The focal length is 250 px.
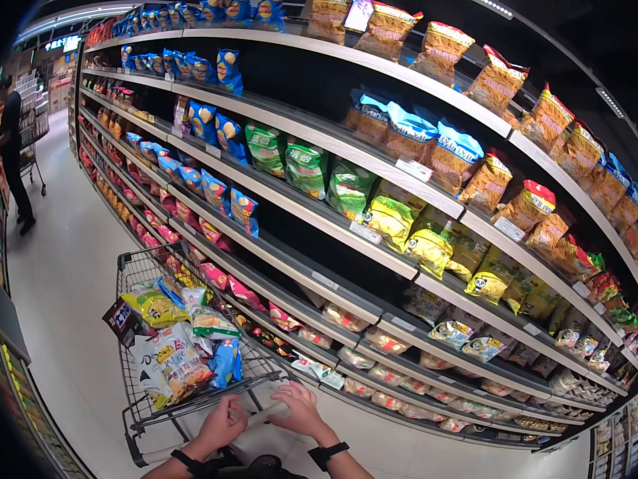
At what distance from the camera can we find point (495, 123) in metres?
0.41

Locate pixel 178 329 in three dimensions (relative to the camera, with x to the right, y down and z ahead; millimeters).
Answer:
(-437, 279, 637)

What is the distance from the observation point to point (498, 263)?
633 millimetres

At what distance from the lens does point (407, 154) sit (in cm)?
56.6

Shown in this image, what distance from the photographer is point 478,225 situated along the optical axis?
55.3 cm

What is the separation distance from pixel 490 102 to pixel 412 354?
1017mm

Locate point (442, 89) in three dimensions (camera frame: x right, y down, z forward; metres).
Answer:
(0.274, -0.342, 0.433)

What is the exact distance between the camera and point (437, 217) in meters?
0.66

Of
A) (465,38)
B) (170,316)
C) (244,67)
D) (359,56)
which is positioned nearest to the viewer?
(465,38)

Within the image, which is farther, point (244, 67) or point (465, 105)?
point (244, 67)

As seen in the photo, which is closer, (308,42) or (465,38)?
(465,38)

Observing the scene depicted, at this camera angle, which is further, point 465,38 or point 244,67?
point 244,67

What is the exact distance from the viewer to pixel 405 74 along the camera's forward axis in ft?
1.48

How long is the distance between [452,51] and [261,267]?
109.6cm

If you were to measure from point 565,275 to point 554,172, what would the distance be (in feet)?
1.12

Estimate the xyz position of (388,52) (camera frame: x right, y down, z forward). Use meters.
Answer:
(0.165, -0.469, 0.470)

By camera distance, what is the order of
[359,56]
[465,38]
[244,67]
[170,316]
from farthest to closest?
1. [244,67]
2. [170,316]
3. [359,56]
4. [465,38]

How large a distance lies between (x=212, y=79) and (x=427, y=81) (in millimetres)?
738

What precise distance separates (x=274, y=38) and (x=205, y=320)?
0.89 metres

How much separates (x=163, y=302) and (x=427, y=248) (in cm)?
84.1

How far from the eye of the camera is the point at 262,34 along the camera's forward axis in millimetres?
545

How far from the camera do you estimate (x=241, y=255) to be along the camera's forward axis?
1129mm

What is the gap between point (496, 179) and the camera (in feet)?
1.62
